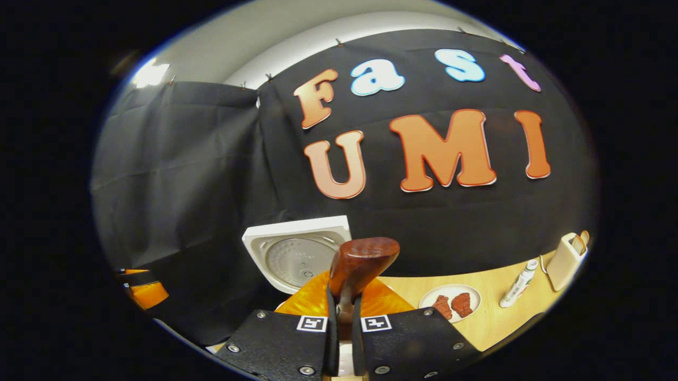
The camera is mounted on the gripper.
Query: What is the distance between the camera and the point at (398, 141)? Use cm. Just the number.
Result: 60.1
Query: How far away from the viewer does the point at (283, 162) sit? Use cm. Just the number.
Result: 91.2
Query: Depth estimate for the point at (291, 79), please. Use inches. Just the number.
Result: 31.3
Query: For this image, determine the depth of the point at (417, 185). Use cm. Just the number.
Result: 59.5
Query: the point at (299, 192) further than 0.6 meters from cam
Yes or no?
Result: yes
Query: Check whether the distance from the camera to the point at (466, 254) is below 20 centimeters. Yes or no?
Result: no
